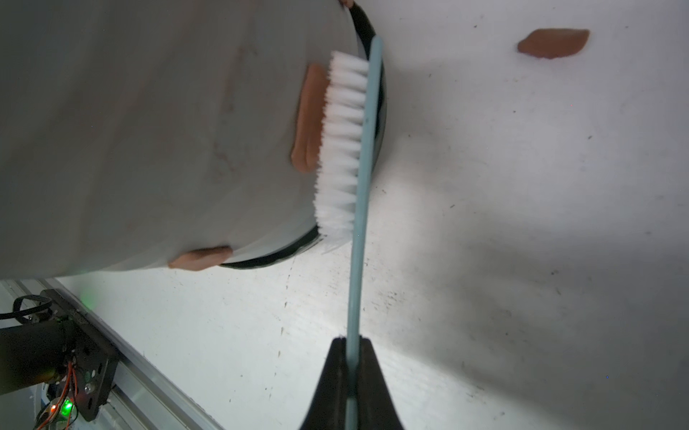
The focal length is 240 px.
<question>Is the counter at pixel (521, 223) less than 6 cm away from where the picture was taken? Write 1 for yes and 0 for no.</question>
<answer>0</answer>
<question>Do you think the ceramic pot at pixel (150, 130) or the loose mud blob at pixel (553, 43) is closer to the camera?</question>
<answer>the ceramic pot</answer>
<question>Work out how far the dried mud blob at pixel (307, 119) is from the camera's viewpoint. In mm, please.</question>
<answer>around 95 mm</answer>
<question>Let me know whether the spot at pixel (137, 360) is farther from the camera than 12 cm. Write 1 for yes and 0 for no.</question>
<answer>1</answer>
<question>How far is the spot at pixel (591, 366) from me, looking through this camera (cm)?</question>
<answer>around 11.7 cm</answer>
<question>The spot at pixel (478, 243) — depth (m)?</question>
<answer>around 0.142 m</answer>
